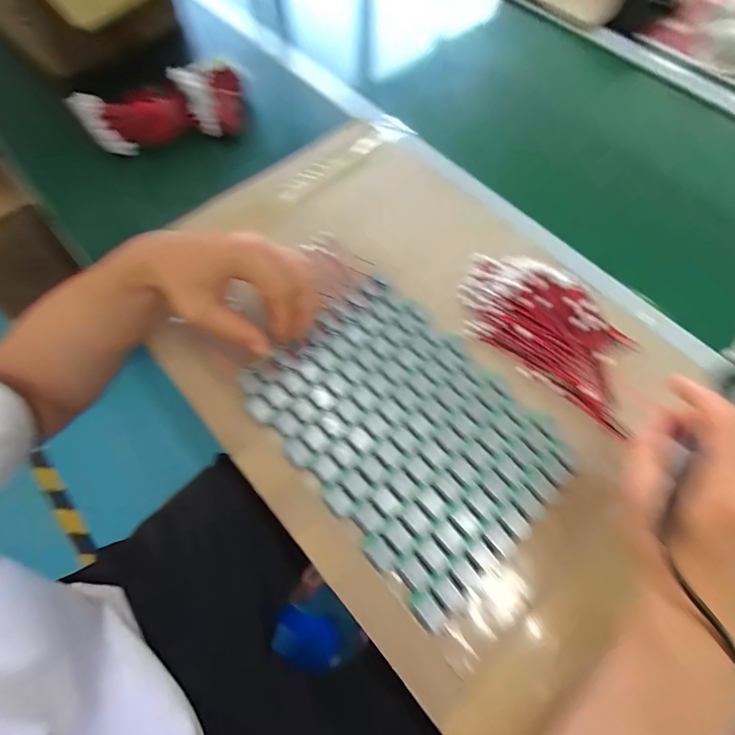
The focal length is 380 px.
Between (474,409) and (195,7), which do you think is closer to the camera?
(474,409)

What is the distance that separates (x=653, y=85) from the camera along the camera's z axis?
798 millimetres

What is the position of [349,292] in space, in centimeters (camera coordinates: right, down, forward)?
(-1.9, -8.0, 40.5)

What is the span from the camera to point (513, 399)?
359 mm

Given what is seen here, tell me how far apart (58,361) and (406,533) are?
0.37 m

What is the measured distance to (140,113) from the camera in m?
0.49

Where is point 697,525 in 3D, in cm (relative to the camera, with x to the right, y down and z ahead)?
(19.2, 9.2, 22.0)

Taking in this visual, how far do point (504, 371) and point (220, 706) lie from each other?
1.704ft

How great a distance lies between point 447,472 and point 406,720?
0.33 metres

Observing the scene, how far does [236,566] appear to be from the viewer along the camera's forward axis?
1.706ft

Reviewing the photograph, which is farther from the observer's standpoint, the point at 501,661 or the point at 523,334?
the point at 523,334

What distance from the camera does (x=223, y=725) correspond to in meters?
0.45

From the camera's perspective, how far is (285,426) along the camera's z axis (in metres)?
0.35

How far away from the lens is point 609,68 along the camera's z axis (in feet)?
2.68

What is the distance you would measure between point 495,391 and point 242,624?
45.1 cm

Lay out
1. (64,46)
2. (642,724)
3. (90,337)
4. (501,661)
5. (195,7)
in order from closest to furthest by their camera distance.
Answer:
(642,724) → (501,661) → (90,337) → (64,46) → (195,7)

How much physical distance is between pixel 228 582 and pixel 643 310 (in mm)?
614

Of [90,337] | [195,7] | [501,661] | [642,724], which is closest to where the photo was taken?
[642,724]

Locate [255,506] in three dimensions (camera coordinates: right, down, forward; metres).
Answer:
(-0.157, 0.194, 0.531)

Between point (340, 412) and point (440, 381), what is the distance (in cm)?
10.1

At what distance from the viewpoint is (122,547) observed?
47.8cm

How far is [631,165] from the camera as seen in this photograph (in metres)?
0.92
